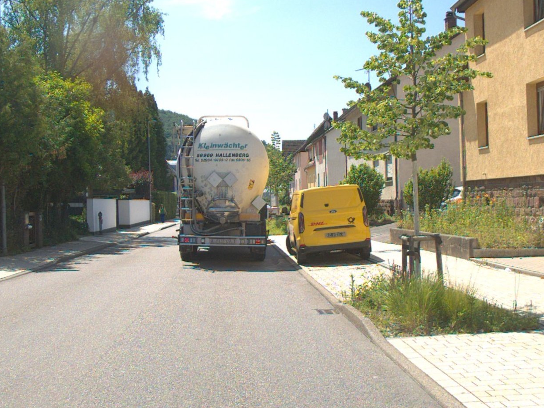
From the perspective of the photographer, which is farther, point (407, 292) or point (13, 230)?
point (13, 230)

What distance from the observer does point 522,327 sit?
337 inches

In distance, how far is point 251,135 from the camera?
18.7 m

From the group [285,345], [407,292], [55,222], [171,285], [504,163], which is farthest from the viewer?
[55,222]

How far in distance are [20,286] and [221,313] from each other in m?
5.33

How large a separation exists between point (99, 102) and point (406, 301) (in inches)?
912

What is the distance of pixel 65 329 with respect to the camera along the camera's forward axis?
8.87 m

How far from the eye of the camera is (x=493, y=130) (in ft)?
74.5

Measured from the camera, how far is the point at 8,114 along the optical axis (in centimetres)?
1865

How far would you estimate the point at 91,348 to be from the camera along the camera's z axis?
7600mm

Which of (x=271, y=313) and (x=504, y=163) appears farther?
(x=504, y=163)

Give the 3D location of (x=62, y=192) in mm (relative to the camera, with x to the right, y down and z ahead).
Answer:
(-8409, -449, 28135)

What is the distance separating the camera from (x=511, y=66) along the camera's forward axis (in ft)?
68.9

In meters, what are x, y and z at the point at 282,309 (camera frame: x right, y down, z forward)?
(0.15, 1.54, 10.94)

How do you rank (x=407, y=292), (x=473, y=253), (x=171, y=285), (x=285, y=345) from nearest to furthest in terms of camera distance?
(x=285, y=345) → (x=407, y=292) → (x=171, y=285) → (x=473, y=253)

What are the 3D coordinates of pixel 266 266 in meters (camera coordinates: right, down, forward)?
(-0.15, 1.57, 18.95)

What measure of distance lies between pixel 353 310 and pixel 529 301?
2484 millimetres

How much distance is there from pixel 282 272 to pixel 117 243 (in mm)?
14348

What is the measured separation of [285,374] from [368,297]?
4111mm

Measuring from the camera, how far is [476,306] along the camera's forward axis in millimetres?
8862

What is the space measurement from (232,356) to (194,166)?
11382mm

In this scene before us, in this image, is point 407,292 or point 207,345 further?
point 407,292

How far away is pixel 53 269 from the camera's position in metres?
17.9
